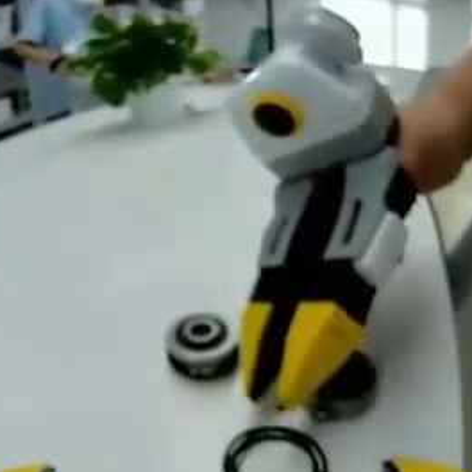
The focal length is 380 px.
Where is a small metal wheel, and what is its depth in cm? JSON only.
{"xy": [201, 345], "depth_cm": 20.9}
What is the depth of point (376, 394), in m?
0.193
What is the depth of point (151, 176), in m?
0.526
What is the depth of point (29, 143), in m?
0.907
